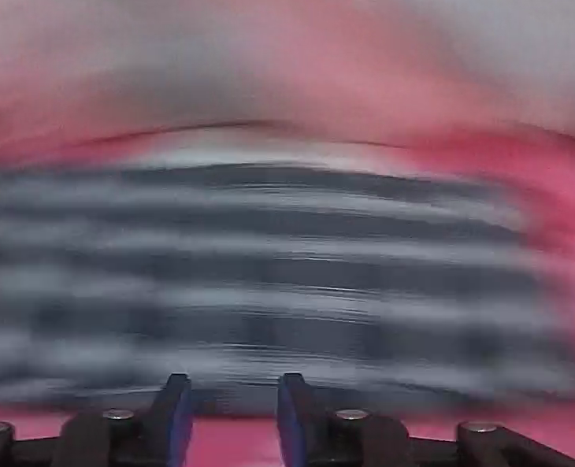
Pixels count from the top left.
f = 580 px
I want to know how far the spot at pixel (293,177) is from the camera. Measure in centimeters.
44.8 cm.
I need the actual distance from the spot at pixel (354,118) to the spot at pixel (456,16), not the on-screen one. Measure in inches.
4.7 in.
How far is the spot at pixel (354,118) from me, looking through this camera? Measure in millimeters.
480 mm.
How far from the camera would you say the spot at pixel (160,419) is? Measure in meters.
0.101 m.
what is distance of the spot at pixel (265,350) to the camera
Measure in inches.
12.0 in.
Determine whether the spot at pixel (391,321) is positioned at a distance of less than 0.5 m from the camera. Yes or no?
Yes.
